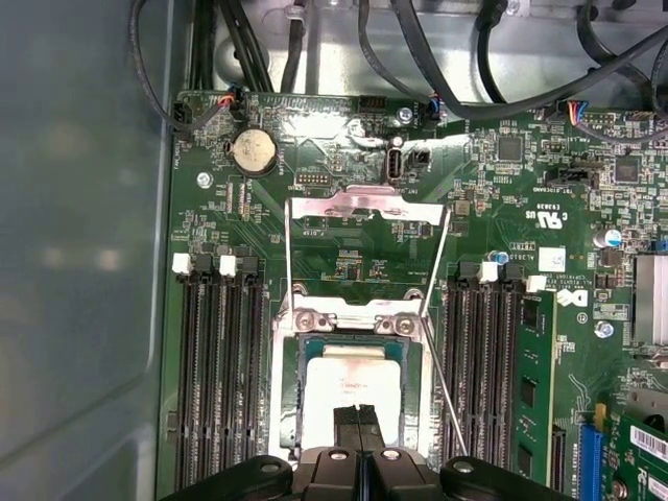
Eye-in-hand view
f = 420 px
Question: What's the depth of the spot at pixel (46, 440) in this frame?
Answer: 0.121 meters

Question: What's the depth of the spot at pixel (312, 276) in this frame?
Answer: 0.197 meters

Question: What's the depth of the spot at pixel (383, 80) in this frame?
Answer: 0.213 meters

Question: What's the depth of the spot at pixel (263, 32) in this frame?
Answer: 0.217 meters

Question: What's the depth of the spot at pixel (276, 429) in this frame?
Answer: 0.194 meters

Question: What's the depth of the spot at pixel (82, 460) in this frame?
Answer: 0.140 meters

